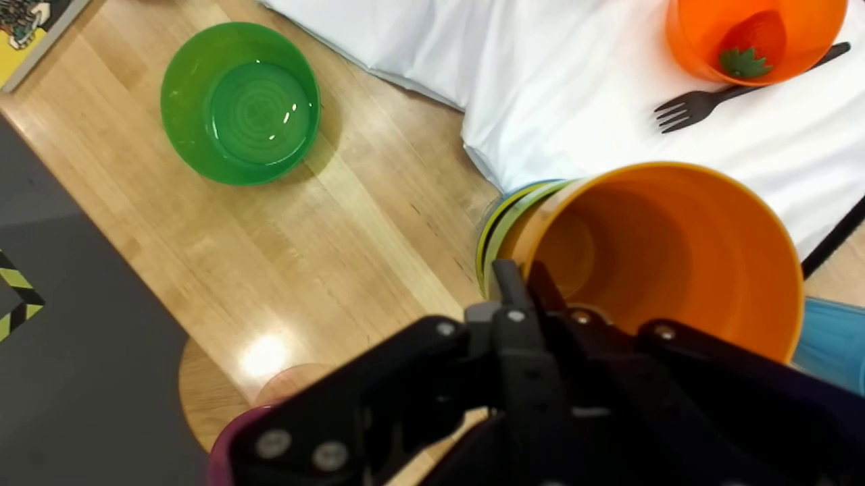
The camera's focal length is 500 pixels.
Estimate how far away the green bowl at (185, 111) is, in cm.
38.1
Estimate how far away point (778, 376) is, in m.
0.103
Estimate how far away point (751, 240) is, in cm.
18.1
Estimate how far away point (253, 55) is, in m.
0.398
